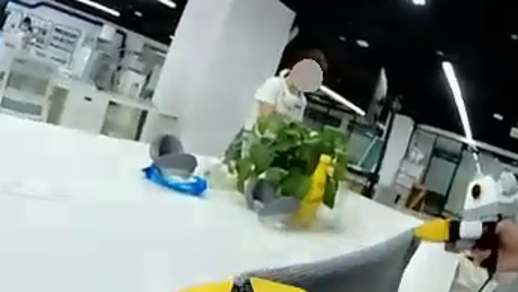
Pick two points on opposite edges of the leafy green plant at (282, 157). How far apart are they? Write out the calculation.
Physical size ~ 36.5 cm
Endpoints: (228, 148), (345, 168)
Size in pixels = sqrt((345 - 228)**2 + (168 - 148)**2) = 119 px
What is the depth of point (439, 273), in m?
0.744
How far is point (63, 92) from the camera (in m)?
2.400
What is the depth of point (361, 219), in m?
1.216
